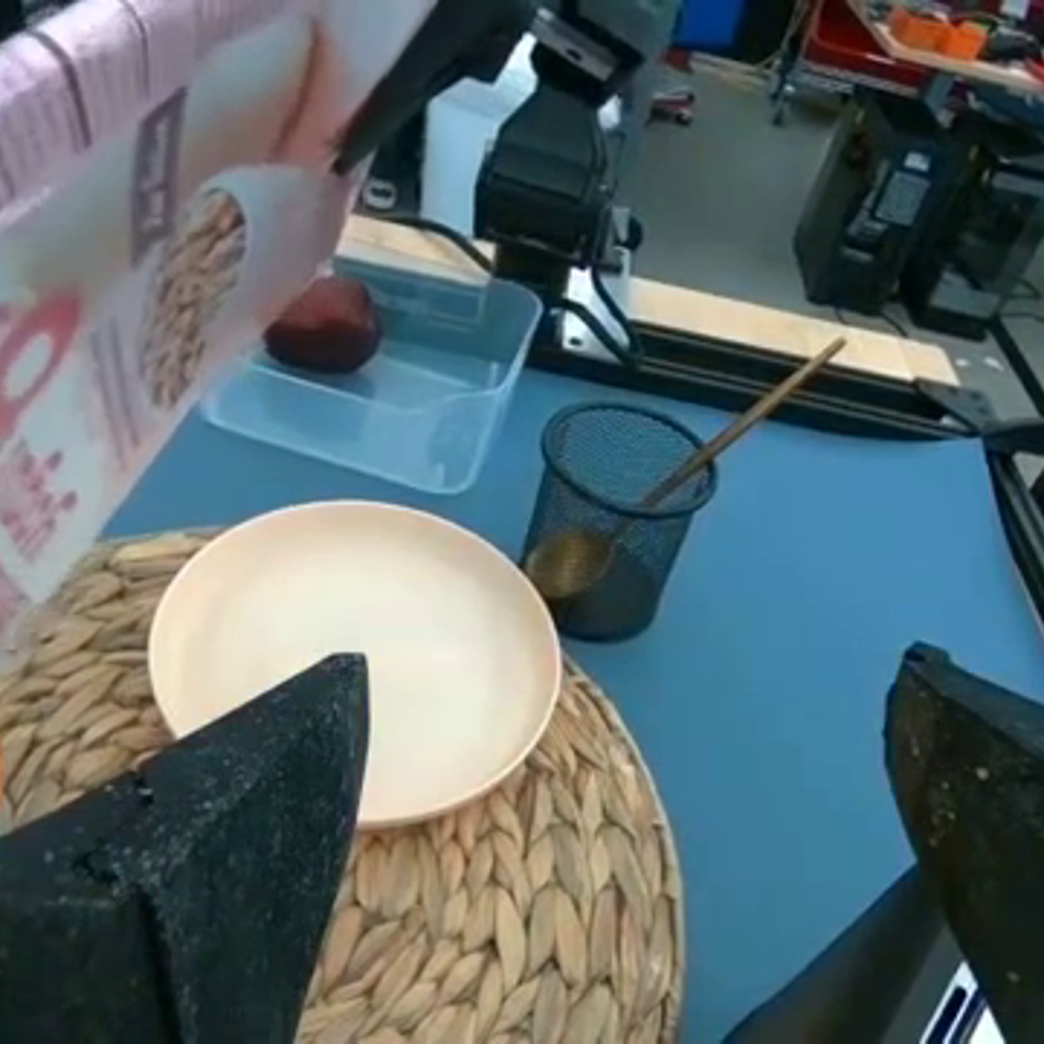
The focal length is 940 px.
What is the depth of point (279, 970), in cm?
8.0
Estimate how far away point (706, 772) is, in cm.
44.8
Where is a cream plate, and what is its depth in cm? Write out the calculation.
Pixel: (346, 575)
Opposite edges: (186, 568), (539, 739)
Size in pixels = sqrt((539 - 186)**2 + (739 - 568)**2) = 392 px
Physical size ~ 18.2 cm
Depth = focal length * physical size / size in pixels = 940 * 18.2 / 392 = 43.6 cm
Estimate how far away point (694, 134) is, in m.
3.712
